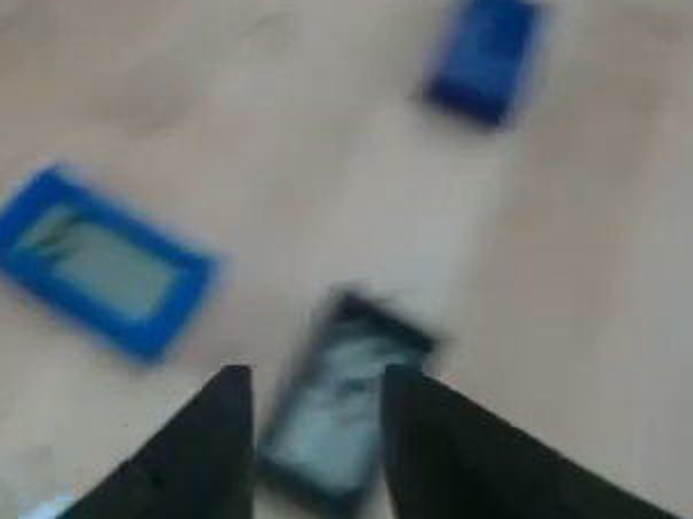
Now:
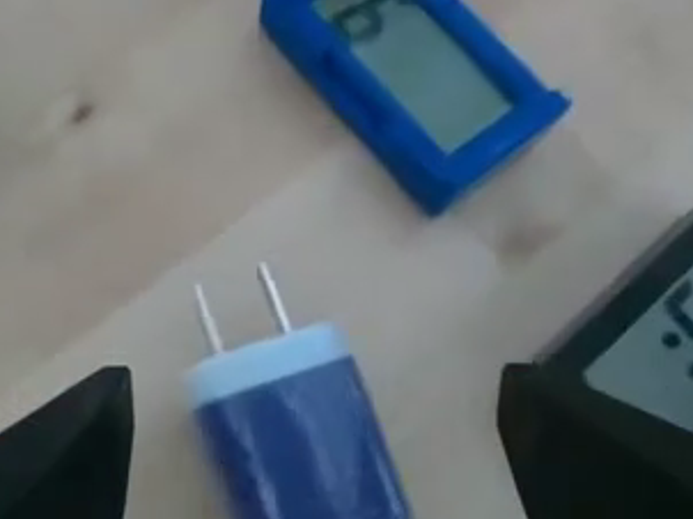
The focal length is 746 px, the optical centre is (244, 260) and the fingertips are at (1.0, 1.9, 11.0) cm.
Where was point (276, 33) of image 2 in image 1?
out of view
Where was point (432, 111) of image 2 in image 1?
[123, 294]
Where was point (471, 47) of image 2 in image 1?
[141, 239]
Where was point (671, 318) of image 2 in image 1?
[320, 391]
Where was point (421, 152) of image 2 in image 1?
[124, 326]
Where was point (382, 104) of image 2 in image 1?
[83, 304]
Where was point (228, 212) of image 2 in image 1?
out of view
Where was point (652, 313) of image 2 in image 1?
[307, 390]
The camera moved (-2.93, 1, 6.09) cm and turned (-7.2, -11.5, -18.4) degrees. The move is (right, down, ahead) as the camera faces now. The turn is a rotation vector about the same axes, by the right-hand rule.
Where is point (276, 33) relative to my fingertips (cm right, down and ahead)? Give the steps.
Match in image 1: out of view, so can't triangulate
Depth ~ 16.8 cm
Right of the camera = (x - centre x) * depth / focal length = (276 - 244) * 16.8 / 746 = 0.7 cm
Down from the camera = (y - centre y) * depth / focal length = (33 - 260) * 16.8 / 746 = -5.1 cm
From the fingertips = (right, down, depth) - fingertips = (0.7, -5.1, 16.8) - (1.0, 1.9, 11.0) = (-0.3, -7.0, 5.8) cm
Would the fingertips close on that exact spot? no
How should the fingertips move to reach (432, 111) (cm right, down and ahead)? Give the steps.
Match in image 1: (123, 294)
Lens distortion: small
With the camera's turn undone = (123, 294) rotated by (7.2, 11.5, 18.4) degrees = (282, 186)
Shift in x = 282 - 432 = -150 px
Pixels from centre = 282 - 244 = 38 px
Depth = (focal length * move right - pixels from centre * move ahead) / shift = (746 * (-2.93) - 38 * 6.09) / (-150) = (-2185.78 - 231.42) / (-150) = -2417.2 / (-150) = 16.1 cm
Right of the camera = (x - centre x) * depth / focal length = (432 - 244) * 16.1 / 746 = 4.1 cm
Down from the camera = (y - centre y) * depth / focal length = (111 - 260) * 16.1 / 746 = -3.2 cm
From the fingertips = (right, down, depth) - fingertips = (4.1, -3.2, 16.1) - (1.0, 1.9, 11.0) = (3.1, -5.1, 5.1) cm
Would the fingertips close on that exact spot? no
